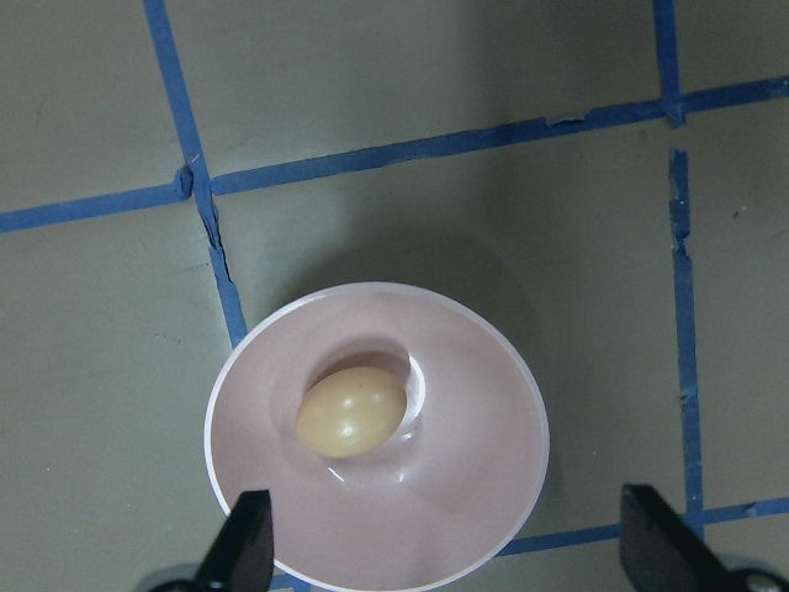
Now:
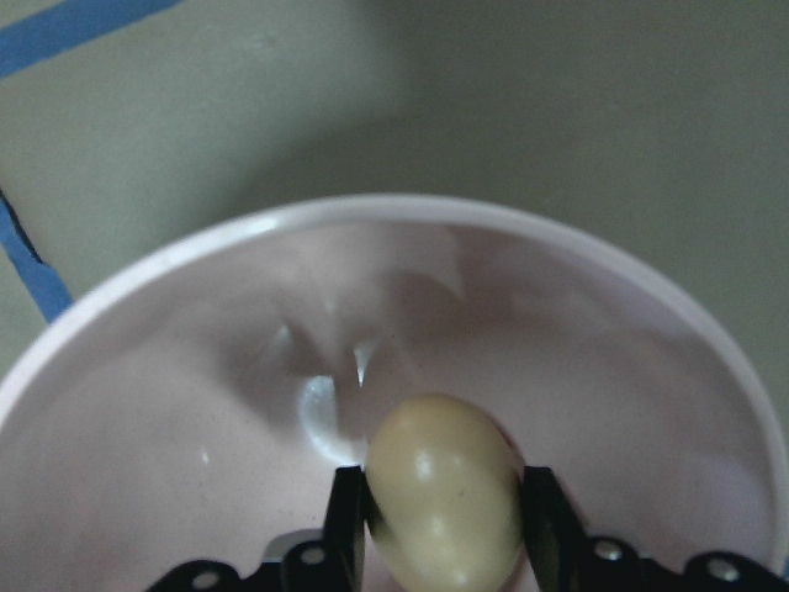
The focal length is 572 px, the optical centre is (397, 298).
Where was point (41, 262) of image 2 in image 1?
[230, 281]
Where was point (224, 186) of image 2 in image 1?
[332, 261]
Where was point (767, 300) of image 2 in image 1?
[600, 370]
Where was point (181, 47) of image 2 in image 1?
[328, 194]
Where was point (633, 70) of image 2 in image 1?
[541, 243]
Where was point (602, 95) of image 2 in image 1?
[525, 252]
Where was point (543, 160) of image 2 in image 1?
[492, 277]
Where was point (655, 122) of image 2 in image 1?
[550, 269]
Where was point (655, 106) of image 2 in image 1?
[551, 262]
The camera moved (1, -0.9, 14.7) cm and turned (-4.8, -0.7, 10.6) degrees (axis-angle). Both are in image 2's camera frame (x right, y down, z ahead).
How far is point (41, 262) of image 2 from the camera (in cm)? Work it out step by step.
Match in image 1: (230, 281)
Lens distortion: small
Corrected for the turn = (230, 281) rotated by (4.8, 0.7, -10.6) degrees = (232, 264)
Parallax in x = 232 - 41 = 191 px
Pixels from centre = 232 - 397 = -165 px
Depth = (focal length * move right - pixels from centre * move ahead) / parallax = (572 * 1 - (-165) * 14.7) / 191 = (572 - (-2425.5)) / 191 = 2997.5 / 191 = 15.7 cm
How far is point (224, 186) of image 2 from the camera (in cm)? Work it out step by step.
Match in image 1: (332, 261)
Lens distortion: small
Corrected for the turn = (332, 261) rotated by (4.8, 0.7, -10.6) degrees = (328, 225)
Parallax in x = 328 - 224 = 104 px
Pixels from centre = 328 - 397 = -69 px
Depth = (focal length * move right - pixels from centre * move ahead) / parallax = (572 * 1 - (-69) * 14.7) / 104 = (572 - (-1014.3)) / 104 = 1586.3 / 104 = 15.3 cm
